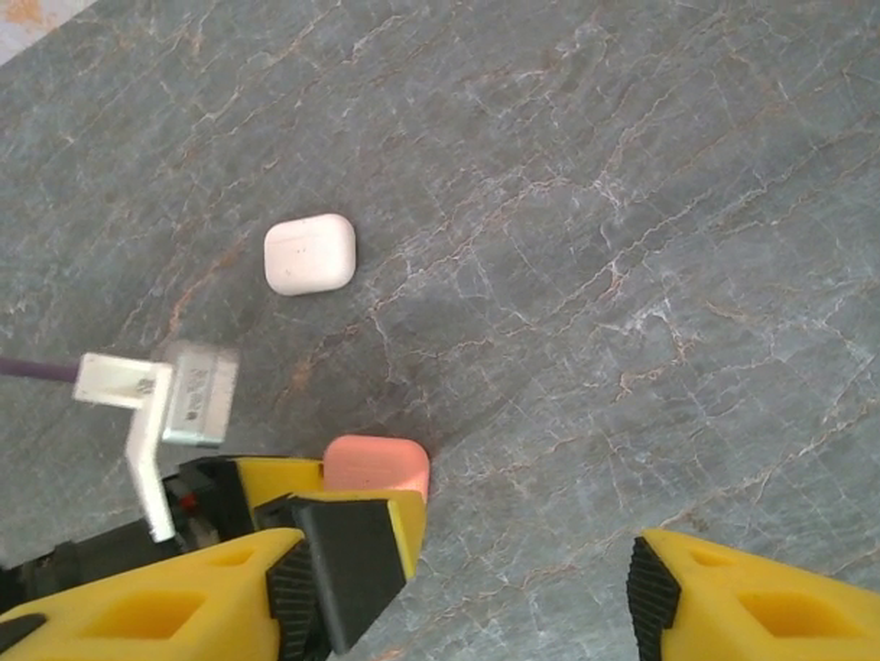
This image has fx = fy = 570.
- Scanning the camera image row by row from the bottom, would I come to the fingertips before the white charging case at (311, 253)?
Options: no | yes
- yes
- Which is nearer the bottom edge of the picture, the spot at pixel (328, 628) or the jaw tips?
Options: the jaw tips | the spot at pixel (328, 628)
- the spot at pixel (328, 628)
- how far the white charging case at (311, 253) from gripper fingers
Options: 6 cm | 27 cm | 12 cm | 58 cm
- 27 cm
